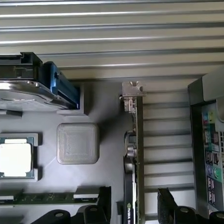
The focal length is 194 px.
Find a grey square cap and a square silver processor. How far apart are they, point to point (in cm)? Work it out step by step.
Grey square cap: pixel (78, 143), depth ~ 13.2 cm
Square silver processor: pixel (16, 157), depth ~ 25.2 cm
Gap in the image plane ~ 11.2 cm
Depth gap = 25.2 - 13.2 = 12.0 cm
Straight-line distance = sqrt(gap in the image plane**2 + depth gap**2) = sqrt(11.2**2 + 12.0**2) = 16.4 cm
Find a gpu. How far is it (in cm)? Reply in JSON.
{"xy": [134, 157], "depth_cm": 20.1}
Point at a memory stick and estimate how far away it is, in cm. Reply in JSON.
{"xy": [40, 197], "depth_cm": 25.3}
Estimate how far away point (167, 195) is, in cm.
12.3
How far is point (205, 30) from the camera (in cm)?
29.2
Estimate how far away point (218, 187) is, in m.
0.231
